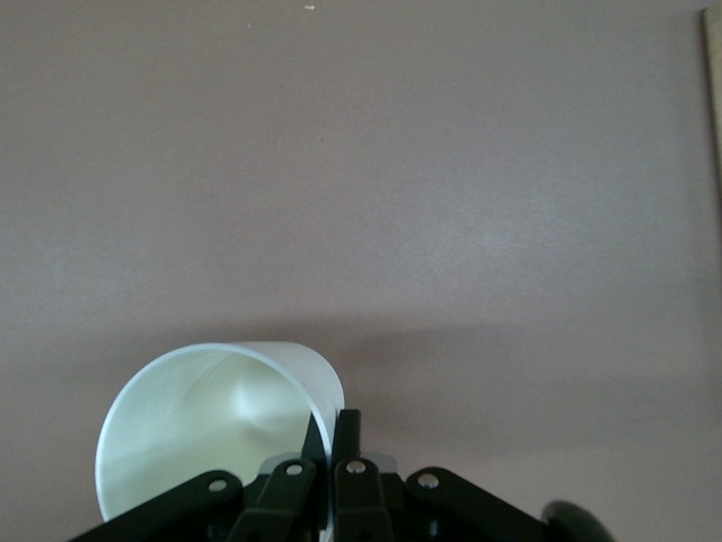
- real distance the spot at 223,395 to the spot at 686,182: 27.5 centimetres
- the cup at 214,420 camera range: 18.9 centimetres
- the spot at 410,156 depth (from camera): 25.8 centimetres
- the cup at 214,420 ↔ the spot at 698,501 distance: 26.4 centimetres
